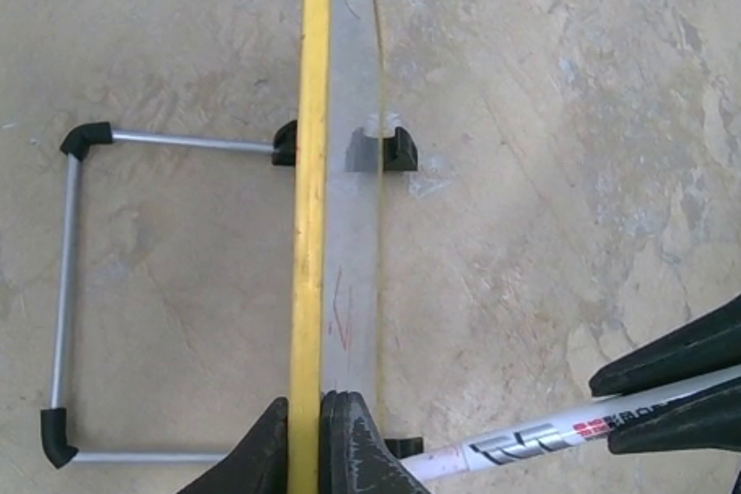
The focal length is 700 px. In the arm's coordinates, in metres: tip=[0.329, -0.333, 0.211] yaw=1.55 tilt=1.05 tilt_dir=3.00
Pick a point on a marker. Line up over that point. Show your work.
Marker: pixel (582, 423)
Where the gripper would land: (250, 419)
Gap right in the picture ≈ 0.076 m
Gap up in the picture ≈ -0.003 m
Picture right, in the arm's axes = (cos(yaw), sin(yaw)) = (cos(1.55), sin(1.55)) = (0.021, 1.000)
Picture up, in the arm's axes = (-sin(yaw), cos(yaw)) = (-1.000, 0.021)
Move = gap right × picture right + gap up × picture up = 0.076 × (0.021, 1.000) + (-0.003) × (-1.000, 0.021) = (0.005, 0.076) m
Target = tip + move = (0.329, -0.333) + (0.005, 0.076) = (0.334, -0.257) m
Distance to move = √(0.005² + 0.076²) = 0.076 m
Lined up already (within 0.02 m)? 0.076 ≥ 0.02, so no
